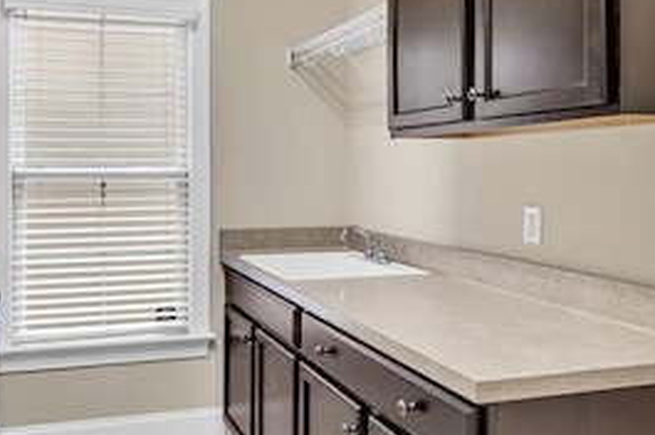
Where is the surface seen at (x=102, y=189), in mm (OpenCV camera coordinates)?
(-1027, -131, 3000)

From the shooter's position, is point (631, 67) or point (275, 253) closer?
point (631, 67)

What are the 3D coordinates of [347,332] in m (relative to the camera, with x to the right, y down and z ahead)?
(0.04, 0.31, 1.91)

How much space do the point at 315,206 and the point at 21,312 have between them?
4.74ft

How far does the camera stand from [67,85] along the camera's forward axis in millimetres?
2893

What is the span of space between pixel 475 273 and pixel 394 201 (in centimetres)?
65

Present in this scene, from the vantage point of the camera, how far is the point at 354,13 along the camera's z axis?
339cm

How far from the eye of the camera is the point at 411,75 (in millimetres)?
2225

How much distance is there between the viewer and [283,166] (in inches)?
130

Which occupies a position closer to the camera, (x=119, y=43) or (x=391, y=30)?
(x=391, y=30)

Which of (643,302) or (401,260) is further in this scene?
(401,260)

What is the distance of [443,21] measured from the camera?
2038mm

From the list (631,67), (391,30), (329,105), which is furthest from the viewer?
(329,105)

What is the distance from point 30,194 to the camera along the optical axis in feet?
9.42

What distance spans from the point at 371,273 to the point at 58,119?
4.94 feet

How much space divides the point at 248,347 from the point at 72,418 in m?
0.91

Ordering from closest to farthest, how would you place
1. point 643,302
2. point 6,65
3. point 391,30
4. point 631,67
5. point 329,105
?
point 631,67 < point 643,302 < point 391,30 < point 6,65 < point 329,105

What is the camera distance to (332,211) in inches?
135

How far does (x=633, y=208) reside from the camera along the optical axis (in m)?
1.92

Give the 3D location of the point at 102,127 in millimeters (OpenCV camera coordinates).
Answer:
(-1019, -408, 2965)

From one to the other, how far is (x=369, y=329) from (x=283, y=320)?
2.30 ft

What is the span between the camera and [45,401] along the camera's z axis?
9.61 feet

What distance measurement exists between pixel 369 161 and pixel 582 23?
1.73 m
